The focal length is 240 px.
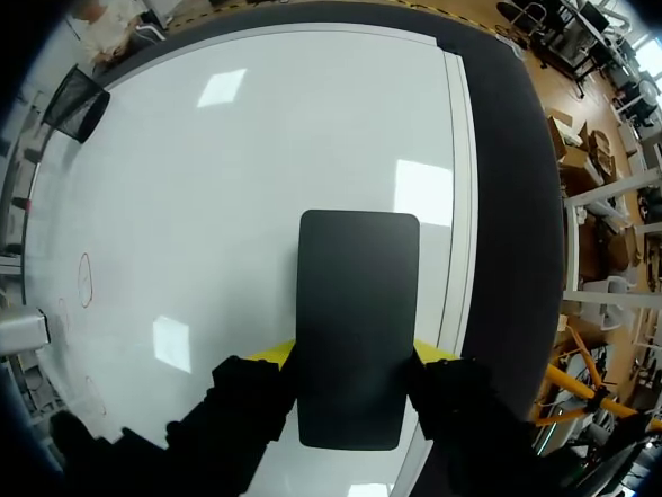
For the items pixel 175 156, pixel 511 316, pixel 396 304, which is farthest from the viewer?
pixel 175 156

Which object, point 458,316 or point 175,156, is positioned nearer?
point 458,316

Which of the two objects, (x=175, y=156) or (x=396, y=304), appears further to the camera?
(x=175, y=156)

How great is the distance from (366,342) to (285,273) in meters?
0.064

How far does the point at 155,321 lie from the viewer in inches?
5.29

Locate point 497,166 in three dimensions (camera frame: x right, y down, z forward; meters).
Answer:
(0.115, -0.059, 0.130)

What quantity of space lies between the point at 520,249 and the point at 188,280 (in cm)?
22.5

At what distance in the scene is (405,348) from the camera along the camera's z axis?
8.4 cm

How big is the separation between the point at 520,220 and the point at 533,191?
0.102 ft

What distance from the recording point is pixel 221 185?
0.138 metres

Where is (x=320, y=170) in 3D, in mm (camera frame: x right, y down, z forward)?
(-7, -46, 135)

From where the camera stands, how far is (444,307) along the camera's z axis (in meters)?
0.124

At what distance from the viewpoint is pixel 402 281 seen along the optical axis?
0.086 meters

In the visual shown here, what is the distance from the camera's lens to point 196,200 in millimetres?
139

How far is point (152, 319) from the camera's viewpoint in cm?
13.5

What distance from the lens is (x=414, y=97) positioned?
5.37 inches

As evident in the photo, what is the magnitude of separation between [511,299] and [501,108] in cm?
15.4

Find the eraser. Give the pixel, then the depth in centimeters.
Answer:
[356, 300], 8.7 centimeters
